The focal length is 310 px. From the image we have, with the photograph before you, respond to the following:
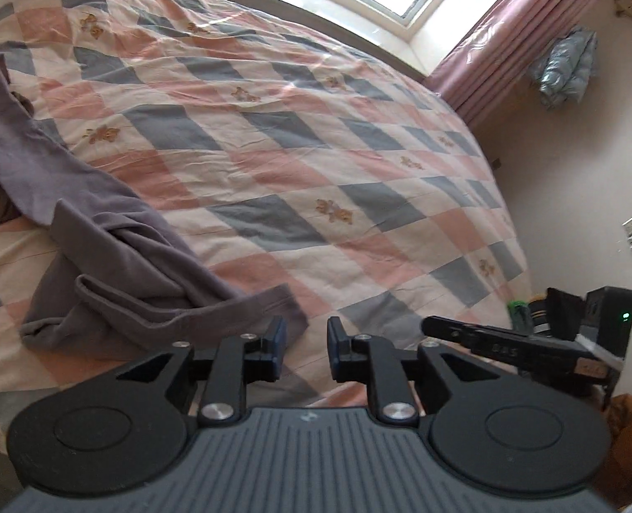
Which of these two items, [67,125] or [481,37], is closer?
[67,125]

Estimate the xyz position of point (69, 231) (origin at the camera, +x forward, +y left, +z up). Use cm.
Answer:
(29.6, 30.6, 2.9)

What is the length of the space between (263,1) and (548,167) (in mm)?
2085

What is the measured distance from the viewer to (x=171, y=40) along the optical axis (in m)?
0.600

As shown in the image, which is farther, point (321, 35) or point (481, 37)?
point (481, 37)

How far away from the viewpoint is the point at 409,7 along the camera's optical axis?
1.897 meters

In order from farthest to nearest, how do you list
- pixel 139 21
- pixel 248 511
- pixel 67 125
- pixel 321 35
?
pixel 321 35, pixel 139 21, pixel 67 125, pixel 248 511

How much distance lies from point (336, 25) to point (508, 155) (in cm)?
157.4

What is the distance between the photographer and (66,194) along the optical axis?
1.124ft

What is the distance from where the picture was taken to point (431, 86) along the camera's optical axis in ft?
5.837

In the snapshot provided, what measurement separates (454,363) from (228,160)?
0.541m

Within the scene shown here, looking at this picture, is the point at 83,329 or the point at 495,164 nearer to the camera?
the point at 83,329

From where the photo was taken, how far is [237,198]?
0.513 metres

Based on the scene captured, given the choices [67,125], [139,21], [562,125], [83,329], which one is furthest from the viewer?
[562,125]

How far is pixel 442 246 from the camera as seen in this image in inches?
26.91

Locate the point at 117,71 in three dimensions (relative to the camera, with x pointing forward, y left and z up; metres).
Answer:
(0.483, 0.432, 0.401)

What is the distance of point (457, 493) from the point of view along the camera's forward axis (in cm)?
3.7

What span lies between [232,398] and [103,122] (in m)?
0.585

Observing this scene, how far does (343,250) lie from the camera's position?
565 millimetres

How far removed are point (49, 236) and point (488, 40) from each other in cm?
230.1

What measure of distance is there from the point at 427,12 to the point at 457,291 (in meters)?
2.519

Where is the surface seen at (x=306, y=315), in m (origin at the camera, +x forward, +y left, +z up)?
(0.444, 0.013, -0.085)

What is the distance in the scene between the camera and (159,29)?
583 millimetres
